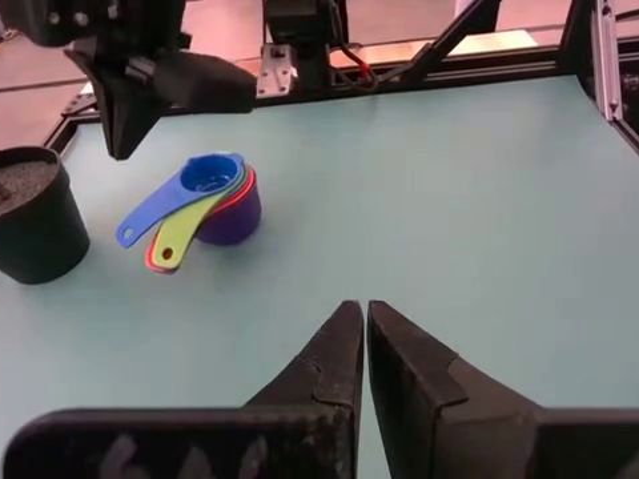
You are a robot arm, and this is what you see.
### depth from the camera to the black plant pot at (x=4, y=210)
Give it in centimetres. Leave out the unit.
36.0

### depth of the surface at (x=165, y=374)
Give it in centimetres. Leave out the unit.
34.7

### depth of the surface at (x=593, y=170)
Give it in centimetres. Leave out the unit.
46.1

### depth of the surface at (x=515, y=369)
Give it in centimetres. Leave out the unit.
31.8

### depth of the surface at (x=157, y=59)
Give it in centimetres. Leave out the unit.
28.5

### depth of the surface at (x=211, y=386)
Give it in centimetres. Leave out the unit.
33.5

